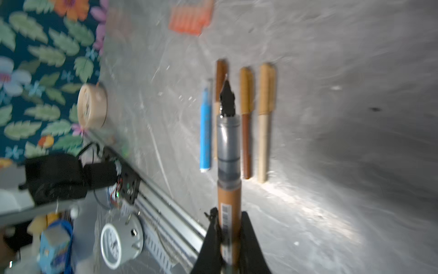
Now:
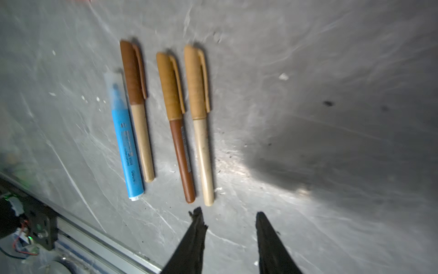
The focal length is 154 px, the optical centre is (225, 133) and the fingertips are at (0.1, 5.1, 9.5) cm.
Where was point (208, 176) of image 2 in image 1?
[264, 160]
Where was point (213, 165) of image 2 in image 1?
[269, 152]
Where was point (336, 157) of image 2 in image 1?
[381, 155]
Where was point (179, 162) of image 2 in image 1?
[243, 145]
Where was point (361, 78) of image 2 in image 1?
[407, 90]
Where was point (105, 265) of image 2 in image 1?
[166, 225]
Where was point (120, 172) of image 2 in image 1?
[194, 151]
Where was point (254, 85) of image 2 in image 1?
[310, 93]
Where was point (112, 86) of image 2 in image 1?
[204, 89]
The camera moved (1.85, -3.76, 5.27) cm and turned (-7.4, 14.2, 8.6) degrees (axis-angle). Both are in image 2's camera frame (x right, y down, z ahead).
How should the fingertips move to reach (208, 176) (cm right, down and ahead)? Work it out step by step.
In image 1: (264, 160)
Lens distortion: small
With the camera's turn undone = (264, 160) rotated by (7.4, -14.2, -8.6) degrees = (227, 136)
Disparity in y = 136 - 176 = -40 px
Pixels from centre = 136 - 133 = 3 px
Depth = (focal length · move down - pixels from centre · move ahead) / disparity = (154 · (-3.76) - 3 · 5.27) / (-40) = (-579.04 - 15.81) / (-40) = -594.85 / (-40) = 14.9 cm
Right of the camera ≈ -1.7 cm
Down from the camera ≈ 3.9 cm
From the fingertips = (right, down, depth) - fingertips = (-1.7, 3.9, 14.9) - (0.1, 5.1, 9.5) = (-1.8, -1.2, 5.4) cm
Between the fingers? no
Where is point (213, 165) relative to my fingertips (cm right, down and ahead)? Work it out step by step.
In image 1: (269, 152)
Lens distortion: small
With the camera's turn undone = (269, 152) rotated by (7.4, -14.2, -8.6) degrees = (230, 128)
Disparity in y = 128 - 165 = -37 px
Pixels from centre = 128 - 133 = -5 px
Depth = (focal length · move down - pixels from centre · move ahead) / disparity = (154 · (-3.76) - (-5) · 5.27) / (-37) = (-579.04 - (-26.35)) / (-37) = -552.69 / (-37) = 14.9 cm
Right of the camera ≈ -1.2 cm
Down from the camera ≈ 2.9 cm
From the fingertips = (right, down, depth) - fingertips = (-1.2, 2.9, 14.9) - (0.1, 5.1, 9.5) = (-1.3, -2.2, 5.4) cm
Between the fingers? no
